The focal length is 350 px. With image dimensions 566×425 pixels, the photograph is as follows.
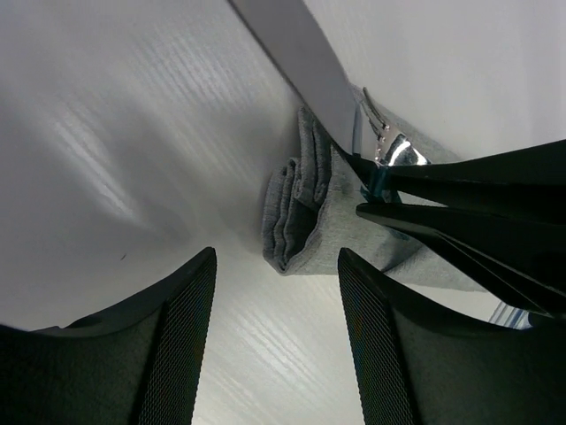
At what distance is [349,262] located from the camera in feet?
0.425

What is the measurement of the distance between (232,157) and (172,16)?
0.188 feet

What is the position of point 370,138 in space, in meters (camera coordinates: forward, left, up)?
(0.184, -0.046, 0.040)

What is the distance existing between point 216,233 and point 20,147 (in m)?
0.078

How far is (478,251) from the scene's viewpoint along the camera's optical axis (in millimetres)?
105

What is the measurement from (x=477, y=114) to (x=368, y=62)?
0.132m

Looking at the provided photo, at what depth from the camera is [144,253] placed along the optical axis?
0.458ft

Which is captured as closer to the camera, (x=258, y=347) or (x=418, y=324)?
(x=418, y=324)

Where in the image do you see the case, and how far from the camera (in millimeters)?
[296, 222], 159 millimeters

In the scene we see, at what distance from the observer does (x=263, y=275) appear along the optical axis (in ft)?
0.587

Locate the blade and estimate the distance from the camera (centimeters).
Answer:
[305, 53], 16.3 centimeters

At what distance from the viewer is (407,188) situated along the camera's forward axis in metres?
0.143

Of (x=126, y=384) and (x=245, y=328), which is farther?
(x=245, y=328)

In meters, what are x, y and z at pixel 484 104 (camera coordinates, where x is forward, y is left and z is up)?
(0.271, -0.158, 0.087)

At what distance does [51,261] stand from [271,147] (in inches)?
3.90

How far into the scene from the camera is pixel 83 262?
0.416 ft

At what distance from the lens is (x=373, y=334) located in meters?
0.095

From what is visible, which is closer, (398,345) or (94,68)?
(398,345)

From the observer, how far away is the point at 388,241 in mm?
202
